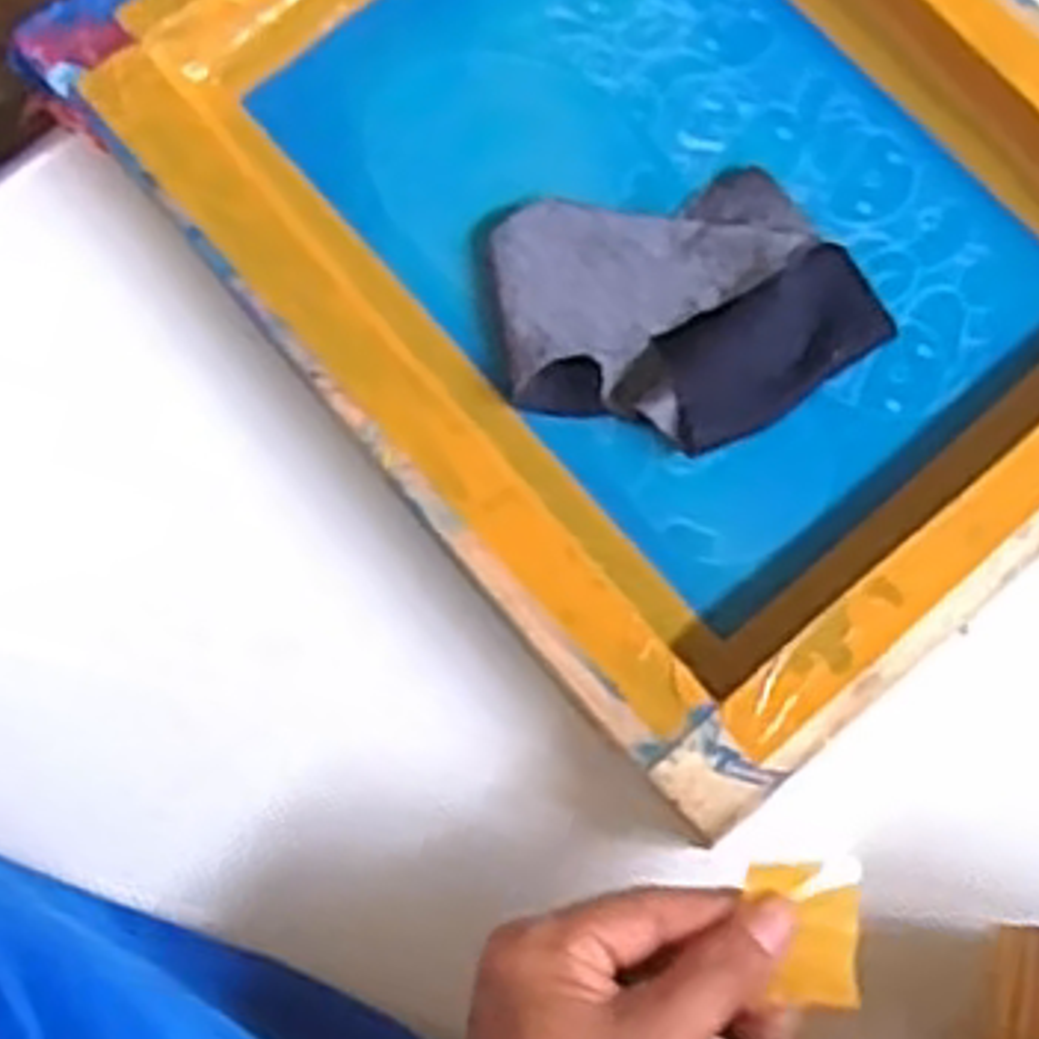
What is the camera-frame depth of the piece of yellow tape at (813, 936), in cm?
53.2
